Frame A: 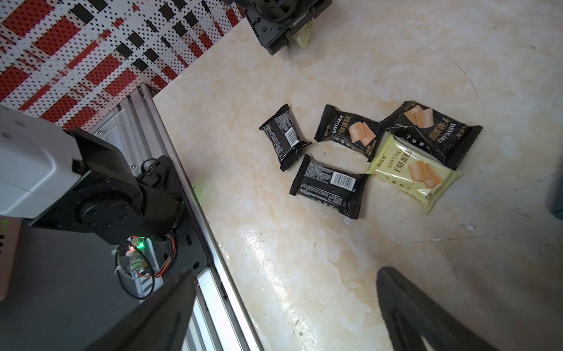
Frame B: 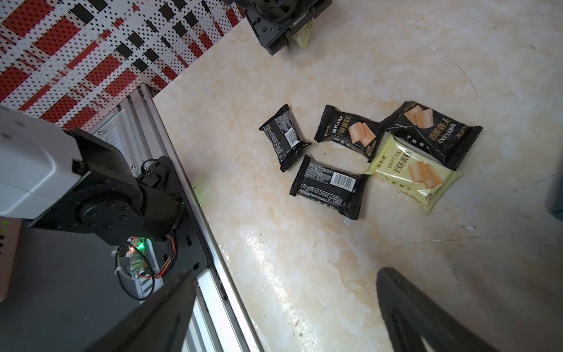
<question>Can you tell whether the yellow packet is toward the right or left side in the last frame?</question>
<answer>right</answer>
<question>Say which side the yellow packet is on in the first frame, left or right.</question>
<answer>right</answer>
